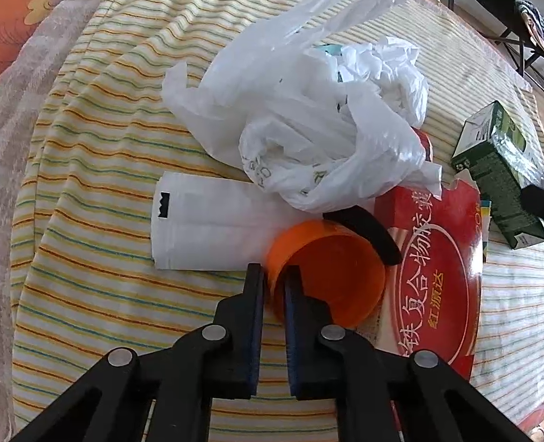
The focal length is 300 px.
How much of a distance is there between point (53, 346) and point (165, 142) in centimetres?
10.9

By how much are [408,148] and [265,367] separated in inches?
4.18

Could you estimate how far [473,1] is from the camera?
1139mm

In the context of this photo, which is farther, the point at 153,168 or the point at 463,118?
the point at 463,118

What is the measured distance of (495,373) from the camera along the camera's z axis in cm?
16.0

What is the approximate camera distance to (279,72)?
0.319ft

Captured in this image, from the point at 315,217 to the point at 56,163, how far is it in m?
0.12

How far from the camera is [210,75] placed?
10.2 centimetres

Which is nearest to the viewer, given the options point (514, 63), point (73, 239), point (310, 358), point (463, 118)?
point (310, 358)

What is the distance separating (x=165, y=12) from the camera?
16.1cm

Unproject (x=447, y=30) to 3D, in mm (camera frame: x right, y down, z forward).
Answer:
(229, -241, 284)

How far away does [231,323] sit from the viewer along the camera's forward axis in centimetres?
8.6

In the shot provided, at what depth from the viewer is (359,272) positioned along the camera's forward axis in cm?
11.4

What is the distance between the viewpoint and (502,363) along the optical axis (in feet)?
0.54

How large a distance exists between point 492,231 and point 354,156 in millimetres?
180

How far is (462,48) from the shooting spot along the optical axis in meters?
0.28

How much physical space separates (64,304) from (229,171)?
0.322 ft

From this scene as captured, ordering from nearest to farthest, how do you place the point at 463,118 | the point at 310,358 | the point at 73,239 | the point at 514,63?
the point at 310,358 < the point at 73,239 < the point at 463,118 < the point at 514,63

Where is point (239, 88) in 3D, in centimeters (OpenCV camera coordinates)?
(-1.2, -4.7, 10.0)

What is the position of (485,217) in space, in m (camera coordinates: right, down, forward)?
(0.140, 0.000, 0.163)

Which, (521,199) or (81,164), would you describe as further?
(521,199)

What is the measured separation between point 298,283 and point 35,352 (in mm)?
117

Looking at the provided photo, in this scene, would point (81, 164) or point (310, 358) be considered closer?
point (310, 358)
